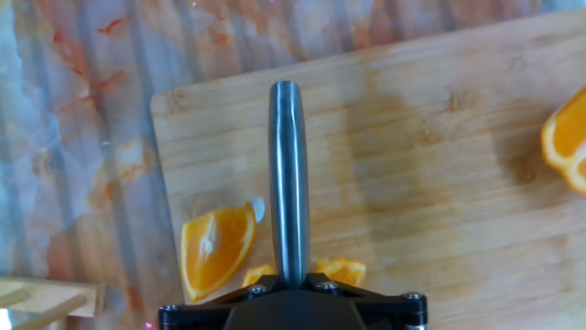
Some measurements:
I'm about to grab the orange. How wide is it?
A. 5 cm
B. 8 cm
A

